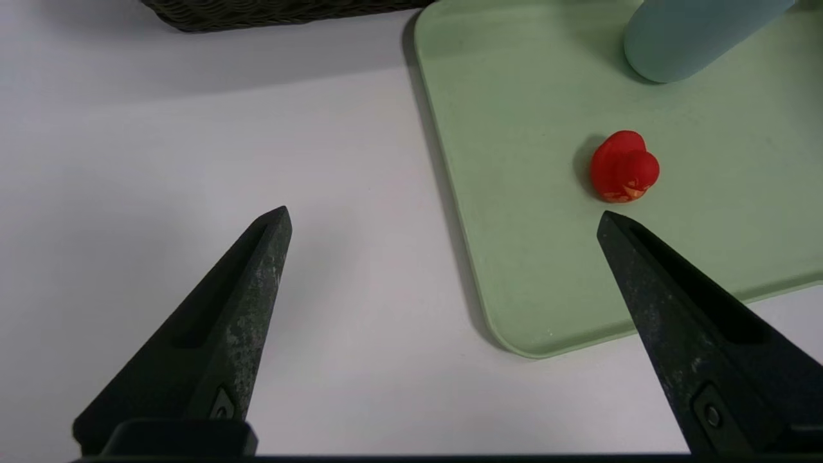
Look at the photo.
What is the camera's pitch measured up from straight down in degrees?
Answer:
15°
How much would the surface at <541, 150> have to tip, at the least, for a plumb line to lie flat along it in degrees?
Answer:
90°
